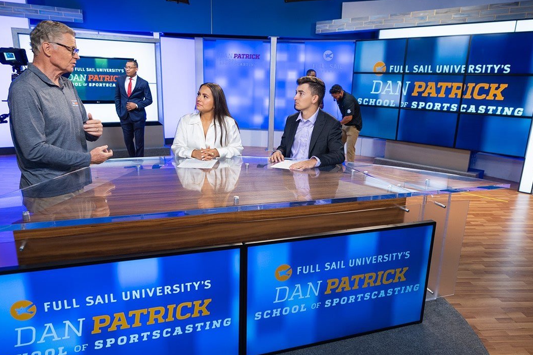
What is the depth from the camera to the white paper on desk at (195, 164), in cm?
233.8
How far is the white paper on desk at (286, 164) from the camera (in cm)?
232.1
